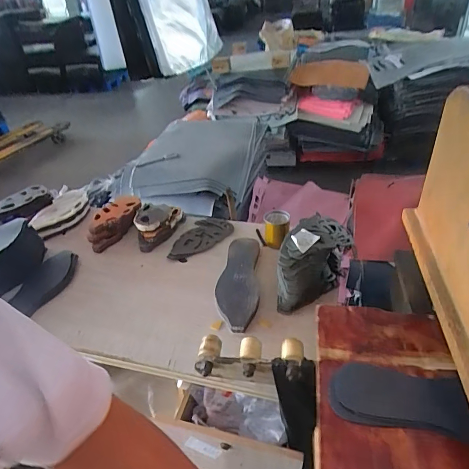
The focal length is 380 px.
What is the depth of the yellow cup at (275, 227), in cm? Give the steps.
Opposite edges: (276, 210), (276, 249)
Real size ~ 11.4 cm
Size in the image = 249 - 210 = 39 px
Depth = focal length * real size / size in the image = 380 * 11.4 / 39 = 111.1 cm
